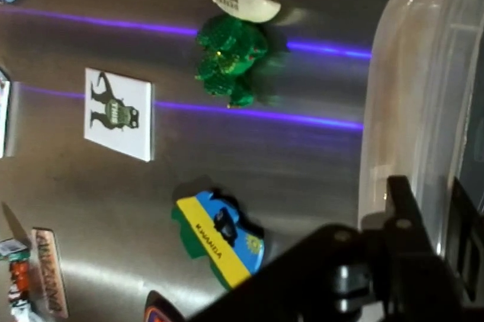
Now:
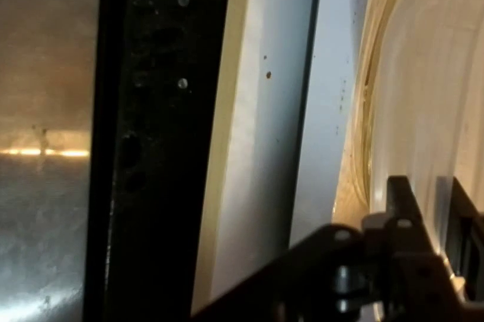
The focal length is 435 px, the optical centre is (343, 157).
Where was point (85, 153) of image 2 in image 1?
hidden
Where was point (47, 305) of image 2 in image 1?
out of view
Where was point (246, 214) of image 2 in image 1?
out of view
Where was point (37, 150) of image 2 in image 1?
hidden
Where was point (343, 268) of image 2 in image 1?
on the gripper
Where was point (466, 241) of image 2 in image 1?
on the gripper
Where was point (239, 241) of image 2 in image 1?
out of view
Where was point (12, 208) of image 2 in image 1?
hidden
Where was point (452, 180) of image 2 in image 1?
on the gripper
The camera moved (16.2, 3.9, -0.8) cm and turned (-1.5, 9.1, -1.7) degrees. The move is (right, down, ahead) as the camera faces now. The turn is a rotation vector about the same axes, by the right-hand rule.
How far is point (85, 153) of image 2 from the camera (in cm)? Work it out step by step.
In image 1: hidden, so can't triangulate
Estimated depth ≈ 28.1 cm
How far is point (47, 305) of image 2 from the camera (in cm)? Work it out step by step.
In image 1: out of view, so can't triangulate
Estimated depth ≈ 28.7 cm
